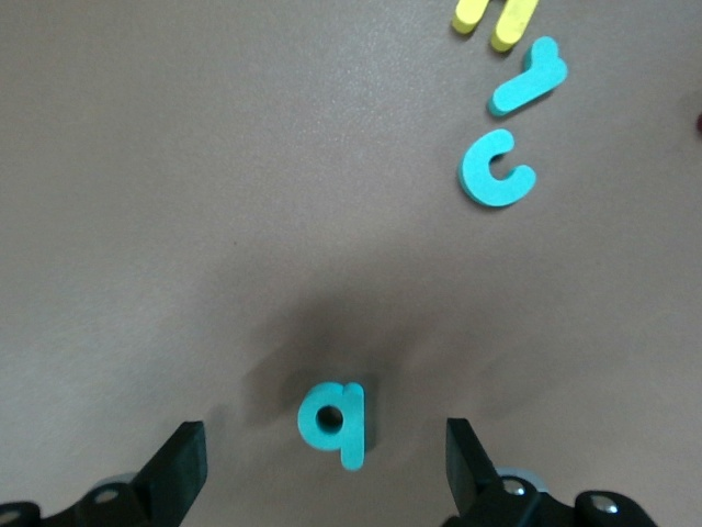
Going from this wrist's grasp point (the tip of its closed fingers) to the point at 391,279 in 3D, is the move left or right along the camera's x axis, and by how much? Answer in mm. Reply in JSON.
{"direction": "right", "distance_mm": 24}

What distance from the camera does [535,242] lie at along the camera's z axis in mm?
154

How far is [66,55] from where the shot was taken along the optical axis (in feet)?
0.49

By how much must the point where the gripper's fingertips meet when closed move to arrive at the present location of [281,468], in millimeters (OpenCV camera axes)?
(-19, 17, 4)

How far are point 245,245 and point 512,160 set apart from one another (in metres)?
0.10

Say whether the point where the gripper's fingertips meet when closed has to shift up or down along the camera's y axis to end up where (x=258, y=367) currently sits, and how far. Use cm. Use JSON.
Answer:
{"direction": "up", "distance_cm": 2.4}

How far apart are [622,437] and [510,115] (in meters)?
0.13

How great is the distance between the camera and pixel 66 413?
0.17 metres

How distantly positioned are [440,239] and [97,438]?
0.16 meters

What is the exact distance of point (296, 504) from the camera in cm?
17.1

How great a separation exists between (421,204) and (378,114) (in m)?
0.04

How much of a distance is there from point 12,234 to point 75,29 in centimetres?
7.8

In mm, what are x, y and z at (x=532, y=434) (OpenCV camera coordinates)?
(69, 64, 164)

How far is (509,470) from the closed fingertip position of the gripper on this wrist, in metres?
0.07

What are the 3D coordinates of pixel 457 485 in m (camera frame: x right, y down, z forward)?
(0.032, 0.068, 0.132)

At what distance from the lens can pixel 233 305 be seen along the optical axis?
0.524 feet

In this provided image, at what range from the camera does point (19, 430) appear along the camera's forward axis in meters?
0.17

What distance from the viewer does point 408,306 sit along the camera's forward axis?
15.8cm

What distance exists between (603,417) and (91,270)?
8.01 inches

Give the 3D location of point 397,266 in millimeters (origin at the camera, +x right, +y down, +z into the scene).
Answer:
(16, -1, 156)

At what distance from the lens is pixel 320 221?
15.5 cm

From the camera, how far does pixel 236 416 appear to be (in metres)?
0.17
